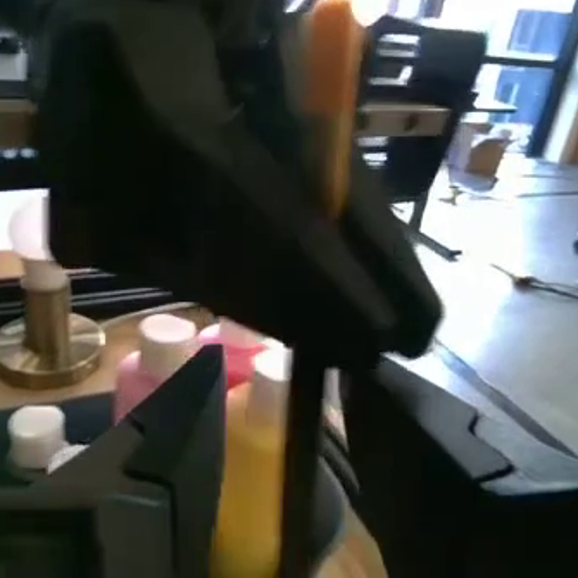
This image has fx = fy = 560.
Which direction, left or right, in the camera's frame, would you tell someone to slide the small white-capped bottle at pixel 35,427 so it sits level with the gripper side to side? Right
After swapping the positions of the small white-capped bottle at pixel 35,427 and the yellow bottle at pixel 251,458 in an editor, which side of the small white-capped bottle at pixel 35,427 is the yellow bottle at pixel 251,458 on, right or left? Left
